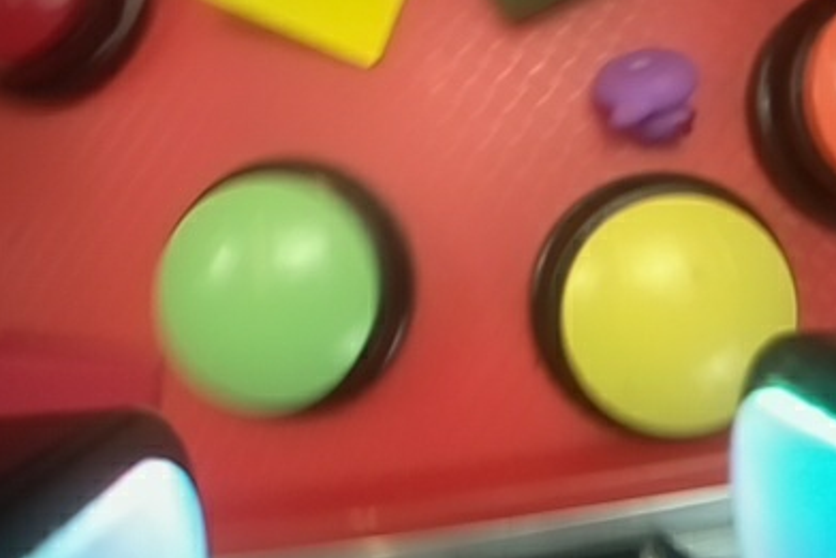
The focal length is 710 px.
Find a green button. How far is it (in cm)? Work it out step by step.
Position in the image: (270, 272)
Endpoints: (269, 172), (269, 411)
Size in the image = 411 − 172 = 239 px
Actual size ≈ 7.5 cm
Distance = focal length × actual size ÷ size in the image = 710 × 7.5 ÷ 239 = 22.3 cm
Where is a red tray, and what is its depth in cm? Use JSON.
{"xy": [45, 210], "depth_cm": 25.9}
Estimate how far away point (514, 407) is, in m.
0.24
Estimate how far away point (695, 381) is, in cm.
20.9
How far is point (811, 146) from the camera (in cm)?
21.8
